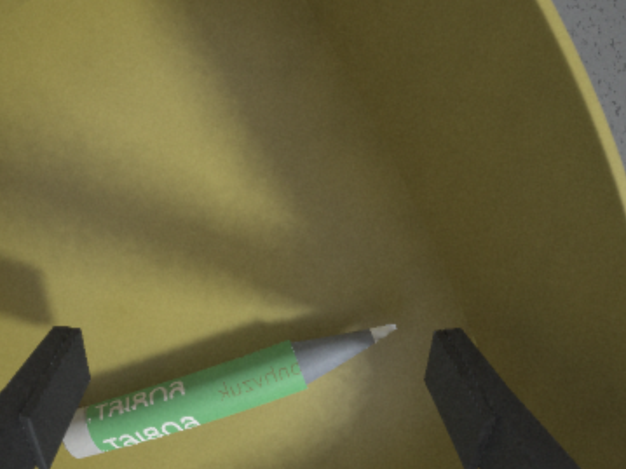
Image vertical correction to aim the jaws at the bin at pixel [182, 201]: up
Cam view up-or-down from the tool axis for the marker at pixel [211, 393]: down
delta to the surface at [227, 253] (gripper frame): left 0 inches, up 1 inch, forward 1 inch
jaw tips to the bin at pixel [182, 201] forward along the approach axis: 1 inch
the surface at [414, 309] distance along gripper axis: 1 inch
